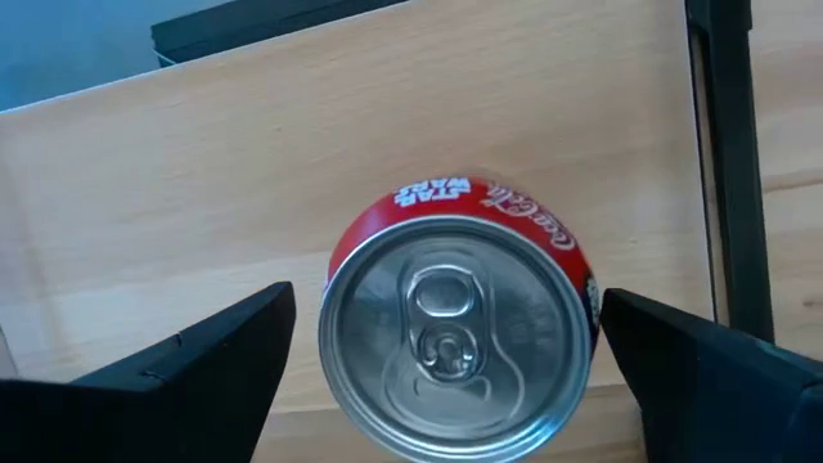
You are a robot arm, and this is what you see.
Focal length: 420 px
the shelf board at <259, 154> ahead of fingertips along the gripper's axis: 11 cm
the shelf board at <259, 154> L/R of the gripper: left
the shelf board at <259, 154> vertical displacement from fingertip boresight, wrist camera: up: 2 cm
